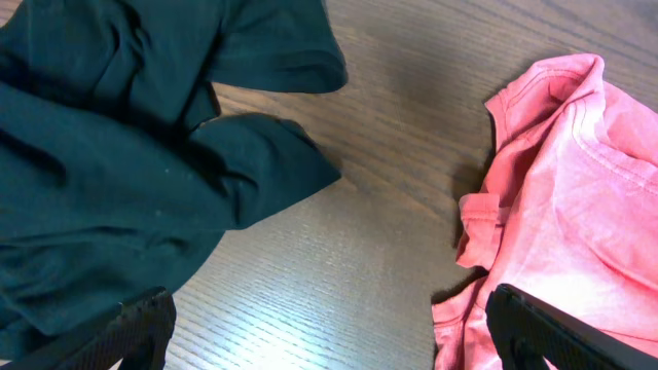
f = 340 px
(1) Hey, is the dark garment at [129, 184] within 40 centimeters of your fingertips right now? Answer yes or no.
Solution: yes
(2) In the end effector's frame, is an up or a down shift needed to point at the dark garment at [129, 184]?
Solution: down
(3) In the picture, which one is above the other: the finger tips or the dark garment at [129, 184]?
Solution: the dark garment at [129, 184]
